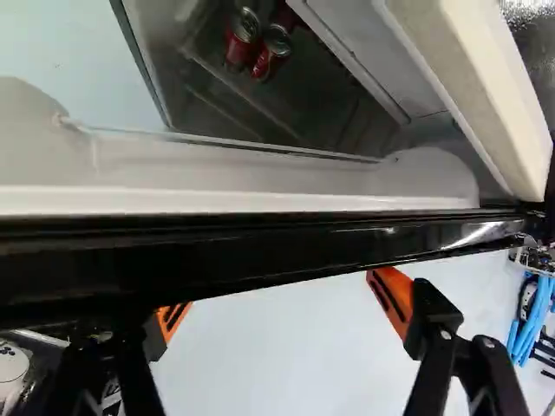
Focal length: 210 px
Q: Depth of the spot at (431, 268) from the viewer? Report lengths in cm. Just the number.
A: 151.5
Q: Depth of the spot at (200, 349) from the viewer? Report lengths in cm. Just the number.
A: 88.3
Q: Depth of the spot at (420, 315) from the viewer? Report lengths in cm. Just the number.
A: 11.3
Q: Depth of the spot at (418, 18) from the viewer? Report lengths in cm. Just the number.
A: 10.7
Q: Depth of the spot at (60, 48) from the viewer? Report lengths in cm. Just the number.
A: 57.6
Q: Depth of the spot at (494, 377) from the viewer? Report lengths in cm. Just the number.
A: 8.4
